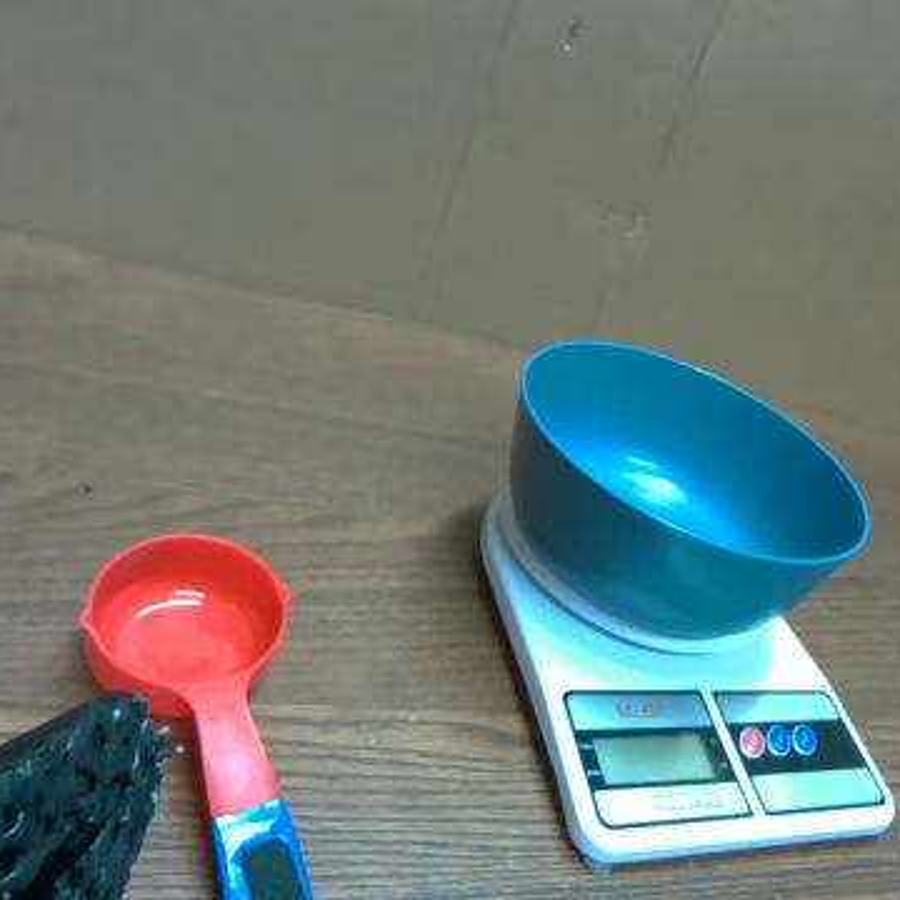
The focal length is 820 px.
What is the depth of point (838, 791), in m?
0.337
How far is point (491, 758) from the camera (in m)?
0.308
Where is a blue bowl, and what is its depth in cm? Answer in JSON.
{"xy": [688, 503], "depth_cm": 44.7}
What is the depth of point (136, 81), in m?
0.494
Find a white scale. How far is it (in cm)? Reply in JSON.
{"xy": [706, 748], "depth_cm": 32.6}
